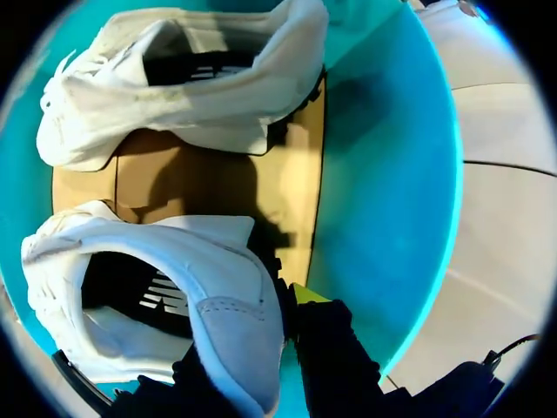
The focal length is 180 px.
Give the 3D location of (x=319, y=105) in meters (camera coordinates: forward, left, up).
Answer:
(0.164, -0.045, 0.112)

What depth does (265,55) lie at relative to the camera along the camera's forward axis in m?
0.052

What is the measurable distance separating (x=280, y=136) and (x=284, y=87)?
0.087 metres

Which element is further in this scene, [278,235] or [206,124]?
[278,235]

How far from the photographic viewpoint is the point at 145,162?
137mm

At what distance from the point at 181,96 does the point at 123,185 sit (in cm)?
13.2

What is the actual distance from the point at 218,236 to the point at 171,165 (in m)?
0.092

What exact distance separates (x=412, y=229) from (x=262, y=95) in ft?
0.330

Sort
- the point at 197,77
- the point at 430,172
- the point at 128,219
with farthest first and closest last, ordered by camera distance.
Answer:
the point at 128,219 → the point at 197,77 → the point at 430,172

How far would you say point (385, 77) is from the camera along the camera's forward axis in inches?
3.17

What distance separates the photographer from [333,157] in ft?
0.506

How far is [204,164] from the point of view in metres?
0.151

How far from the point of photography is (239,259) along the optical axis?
0.289 feet

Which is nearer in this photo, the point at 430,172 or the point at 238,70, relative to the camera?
the point at 430,172

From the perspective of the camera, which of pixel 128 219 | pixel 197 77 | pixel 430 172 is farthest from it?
pixel 128 219

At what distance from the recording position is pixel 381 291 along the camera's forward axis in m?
0.090

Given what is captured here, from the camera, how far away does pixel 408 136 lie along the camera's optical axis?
0.075 metres

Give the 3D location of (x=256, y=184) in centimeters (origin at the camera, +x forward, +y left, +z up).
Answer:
(16.5, 1.9, 2.6)

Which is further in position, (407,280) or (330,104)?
(330,104)

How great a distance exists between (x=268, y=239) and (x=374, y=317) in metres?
0.117

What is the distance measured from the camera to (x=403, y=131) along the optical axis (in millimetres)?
78

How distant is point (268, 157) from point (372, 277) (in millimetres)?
130

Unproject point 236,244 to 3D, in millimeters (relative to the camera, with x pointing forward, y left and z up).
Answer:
(103, 23, -18)
